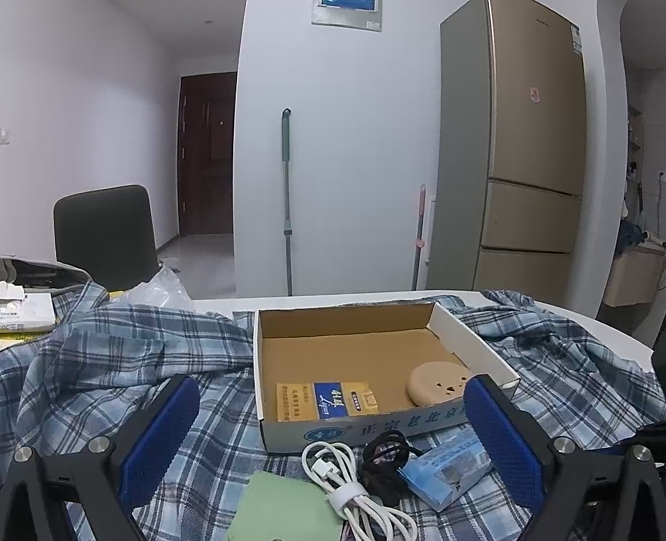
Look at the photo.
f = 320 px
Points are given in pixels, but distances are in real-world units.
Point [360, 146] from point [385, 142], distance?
0.12 metres

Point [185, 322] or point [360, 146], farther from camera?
point [360, 146]

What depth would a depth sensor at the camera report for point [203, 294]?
2.37 metres

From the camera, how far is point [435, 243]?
1.49 metres

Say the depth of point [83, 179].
1.72 metres

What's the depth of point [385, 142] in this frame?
1.38 metres

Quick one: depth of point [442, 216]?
1.41 metres

